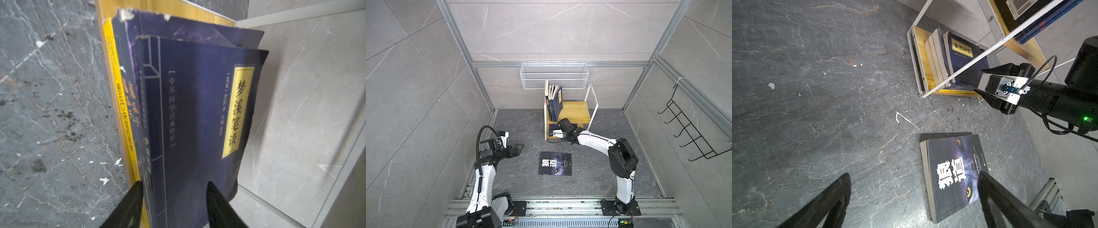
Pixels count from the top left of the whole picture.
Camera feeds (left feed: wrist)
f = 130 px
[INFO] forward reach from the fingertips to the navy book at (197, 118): 0.028 m
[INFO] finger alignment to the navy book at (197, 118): right 0.017 m, up 0.039 m
